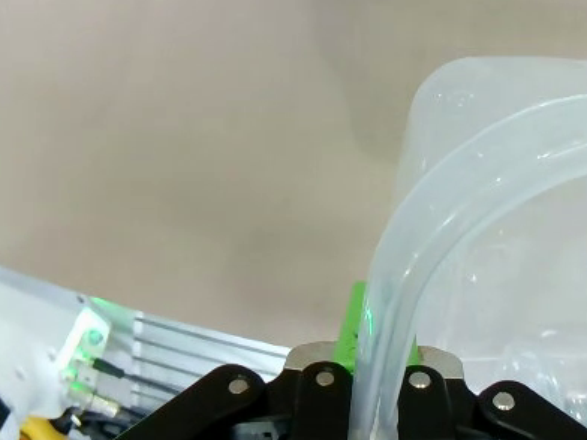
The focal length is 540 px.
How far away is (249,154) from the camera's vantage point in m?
0.312

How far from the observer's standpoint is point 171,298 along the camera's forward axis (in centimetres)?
36.9

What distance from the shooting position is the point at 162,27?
0.920ft

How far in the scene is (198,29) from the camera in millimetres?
279

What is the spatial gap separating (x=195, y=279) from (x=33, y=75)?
168 millimetres

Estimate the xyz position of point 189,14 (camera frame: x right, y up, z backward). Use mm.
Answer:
(-58, 110, -275)

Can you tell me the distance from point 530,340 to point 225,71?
21.7cm

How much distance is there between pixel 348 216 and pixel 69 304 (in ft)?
1.128

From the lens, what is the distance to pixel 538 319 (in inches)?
9.95

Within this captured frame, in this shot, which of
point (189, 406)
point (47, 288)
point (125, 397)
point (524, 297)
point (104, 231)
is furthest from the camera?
point (125, 397)

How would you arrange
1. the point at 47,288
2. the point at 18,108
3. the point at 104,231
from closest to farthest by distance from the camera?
the point at 18,108 < the point at 104,231 < the point at 47,288

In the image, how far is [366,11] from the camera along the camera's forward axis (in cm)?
26.6

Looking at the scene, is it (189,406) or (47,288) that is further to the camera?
(47,288)

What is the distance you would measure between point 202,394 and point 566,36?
26.4cm

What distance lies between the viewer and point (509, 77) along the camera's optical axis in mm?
265

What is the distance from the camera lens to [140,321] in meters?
0.572

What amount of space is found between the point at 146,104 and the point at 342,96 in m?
0.113

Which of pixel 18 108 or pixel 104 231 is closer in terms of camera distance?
pixel 18 108

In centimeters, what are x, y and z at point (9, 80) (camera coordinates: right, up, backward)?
(-18.1, 8.4, -30.3)

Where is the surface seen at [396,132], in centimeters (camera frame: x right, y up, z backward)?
(5.7, 4.9, -29.6)

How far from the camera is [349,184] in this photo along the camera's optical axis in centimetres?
31.5

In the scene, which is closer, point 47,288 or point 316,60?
point 316,60

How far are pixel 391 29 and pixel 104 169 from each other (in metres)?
0.192
